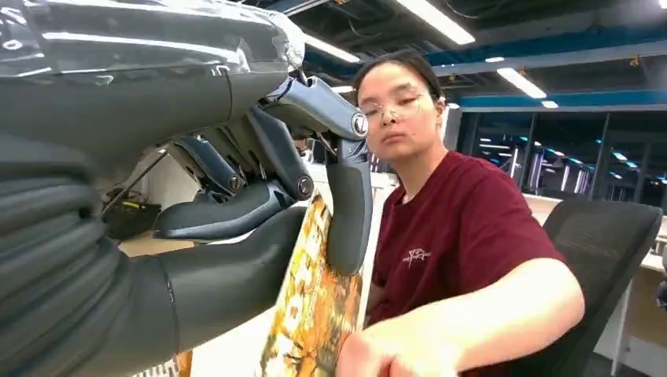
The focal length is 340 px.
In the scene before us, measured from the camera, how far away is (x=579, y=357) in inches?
20.54

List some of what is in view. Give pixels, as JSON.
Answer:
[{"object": "orange-yellow patterned card", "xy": [317, 301]}]
